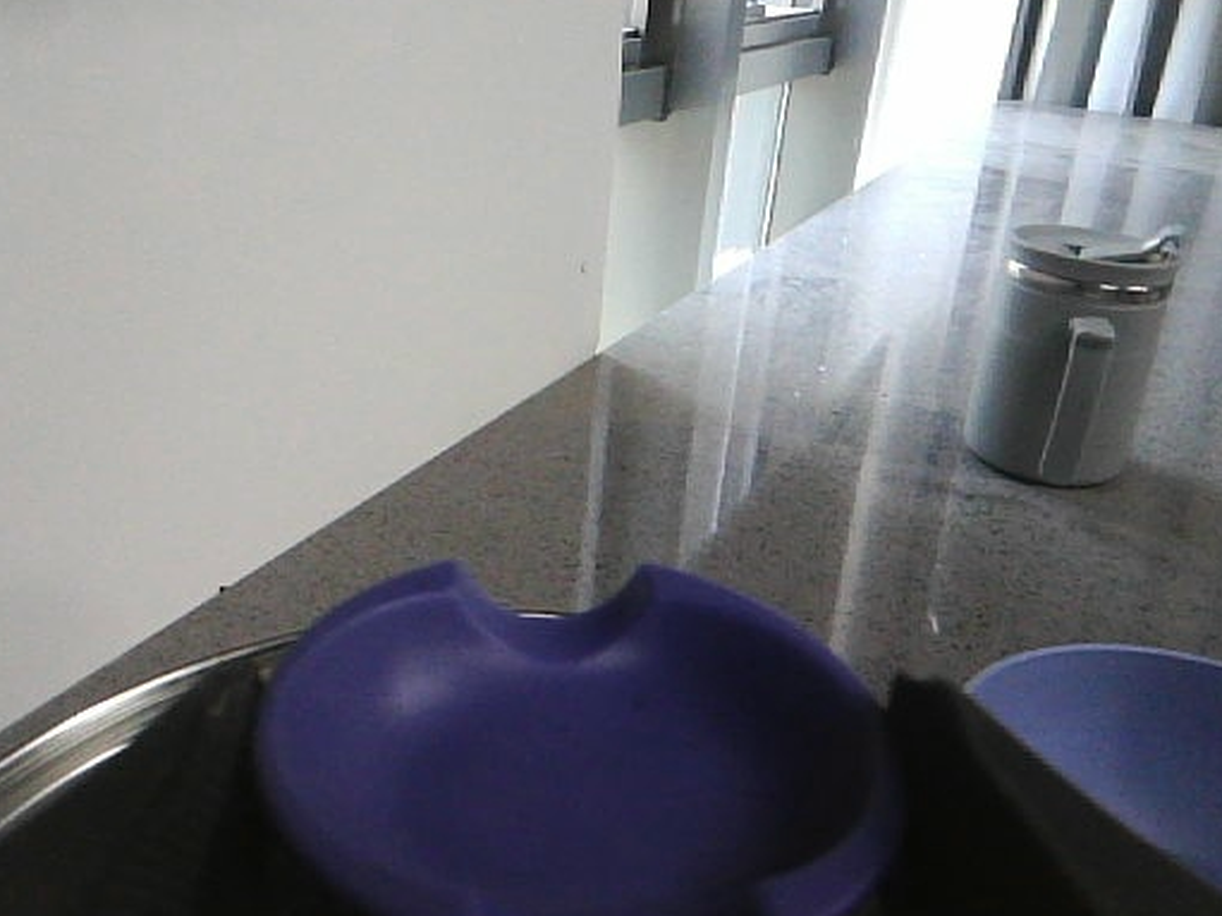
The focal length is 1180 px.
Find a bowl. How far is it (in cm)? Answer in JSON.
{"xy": [618, 804], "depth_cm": 10.0}
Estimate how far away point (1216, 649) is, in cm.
49.7
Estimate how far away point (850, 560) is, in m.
0.539
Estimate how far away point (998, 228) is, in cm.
117.1
